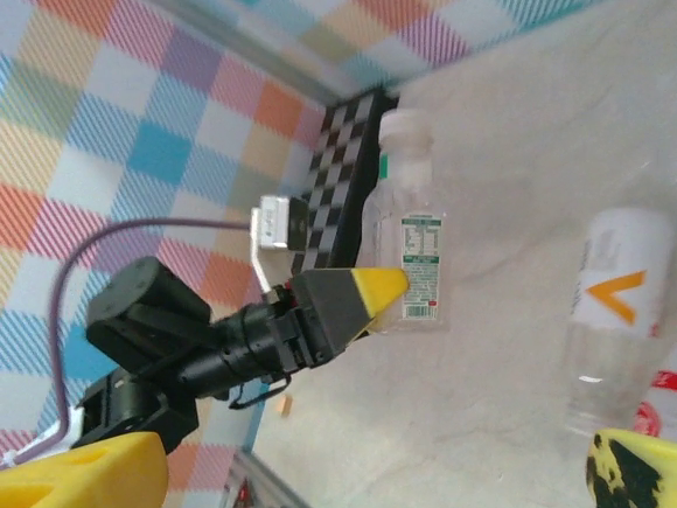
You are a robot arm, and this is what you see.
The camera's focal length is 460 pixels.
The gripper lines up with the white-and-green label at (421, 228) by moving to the right.
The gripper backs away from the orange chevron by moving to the left.
